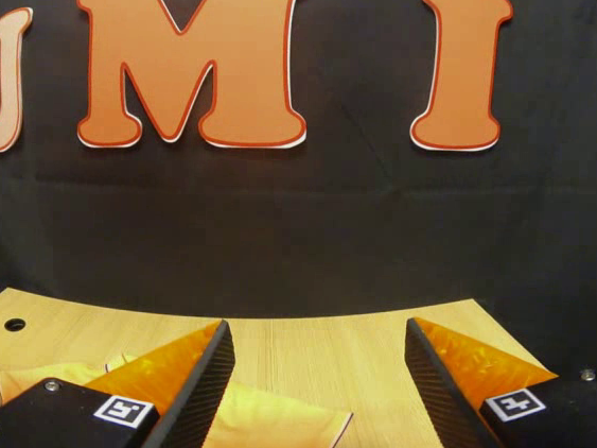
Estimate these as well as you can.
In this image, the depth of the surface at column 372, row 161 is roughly 49 cm.
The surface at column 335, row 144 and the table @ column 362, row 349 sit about 40 cm from each other.
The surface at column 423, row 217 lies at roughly 55 cm from the camera.
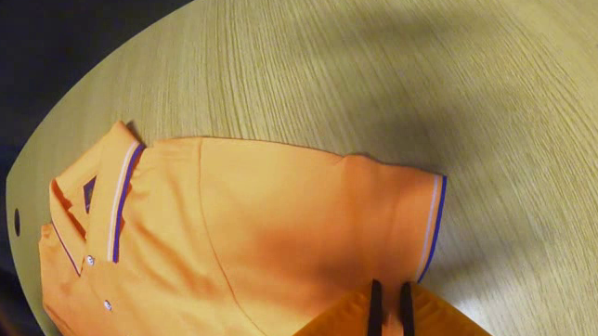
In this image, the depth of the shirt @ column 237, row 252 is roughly 17 cm.
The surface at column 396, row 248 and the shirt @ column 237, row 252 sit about 9 cm from each other.
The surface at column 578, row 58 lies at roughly 14 cm from the camera.
